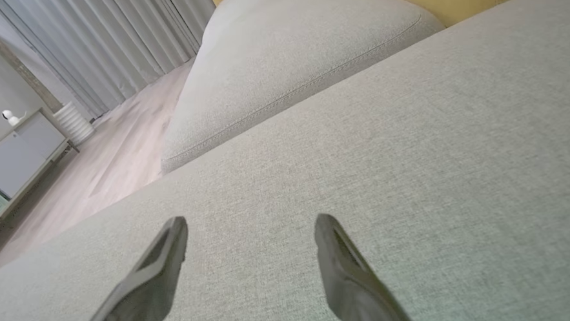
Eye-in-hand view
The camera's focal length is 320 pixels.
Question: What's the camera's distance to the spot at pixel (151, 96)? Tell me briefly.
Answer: It's 3022 mm away.

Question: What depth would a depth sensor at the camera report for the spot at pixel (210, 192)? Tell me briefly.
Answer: About 298 mm from the camera.

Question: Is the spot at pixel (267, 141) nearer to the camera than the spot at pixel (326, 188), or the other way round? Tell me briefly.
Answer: That's the spot at pixel (326, 188).

